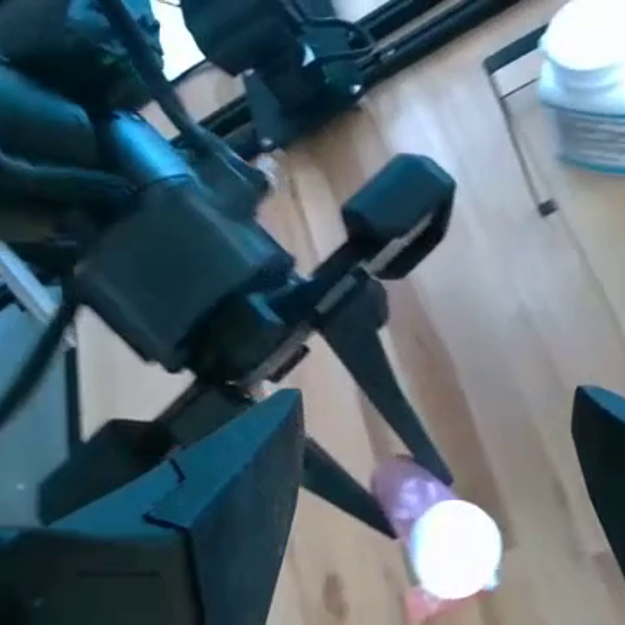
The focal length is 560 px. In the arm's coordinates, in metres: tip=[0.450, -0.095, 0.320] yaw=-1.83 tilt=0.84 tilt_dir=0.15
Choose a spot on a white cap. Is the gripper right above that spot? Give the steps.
White cap: at (457, 535)
Where the gripper would land: (571, 487)
Offset right in the picture: about -0.017 m
Offset up in the picture: about -0.022 m
Picture right, in the arm's axes = (cos(yaw), sin(yaw)) = (cos(-1.83), sin(-1.83)) = (-0.256, -0.967)
Picture up, in the arm's axes = (-sin(yaw), cos(yaw)) = (0.967, -0.256)
Move = offset right * picture right + offset up * picture up = -0.017 * (-0.256, -0.967) + (-0.022) * (0.967, -0.256) = (-0.017, 0.022) m
Goal = tip + move = (0.450, -0.095) + (-0.017, 0.022) = (0.433, -0.073) m
Length of the move = sqrt((-0.017)^2 + 0.022^2) = 0.028 m
Lined up (within 0.02 m)? 0.028 >= 0.02, so no
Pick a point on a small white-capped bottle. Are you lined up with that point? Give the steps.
Small white-capped bottle: at (599, 85)
Where the gripper would land: (571, 487)
Offset right in the picture: about 0.039 m
Offset up in the picture: about 0.152 m
Picture right, in the arm's axes = (cos(yaw), sin(yaw)) = (cos(-1.83), sin(-1.83)) = (-0.256, -0.967)
Picture up, in the arm's axes = (-sin(yaw), cos(yaw)) = (0.967, -0.256)
Move = offset right * picture right + offset up * picture up = 0.039 * (-0.256, -0.967) + 0.152 * (0.967, -0.256) = (0.137, -0.077) m
Goal = tip + move = (0.450, -0.095) + (0.137, -0.077) = (0.587, -0.172) m
Length of the move = sqrt(0.137^2 + (-0.077)^2) = 0.157 m
Lined up (within 0.02 m)? 0.157 >= 0.02, so no
